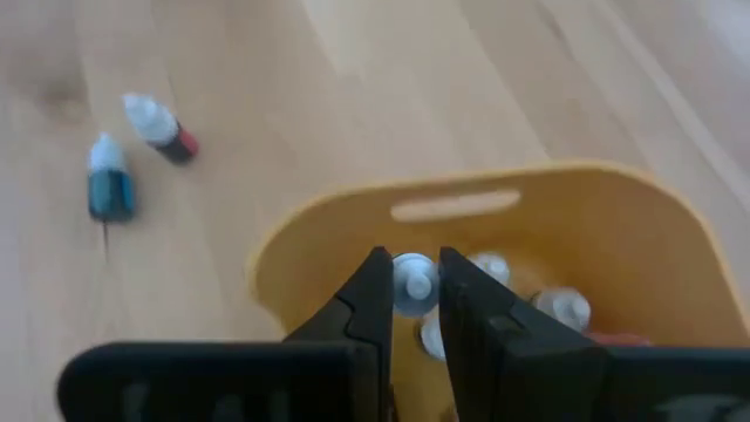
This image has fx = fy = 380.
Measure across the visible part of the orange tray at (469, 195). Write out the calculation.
Real span ≈ 13.4 cm
Edges: (267, 241), (722, 257)
Span in pixels = √((722 − 267)² + (257 − 241)²) = 455 px
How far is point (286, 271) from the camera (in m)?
0.120
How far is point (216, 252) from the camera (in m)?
0.195
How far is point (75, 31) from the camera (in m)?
0.242
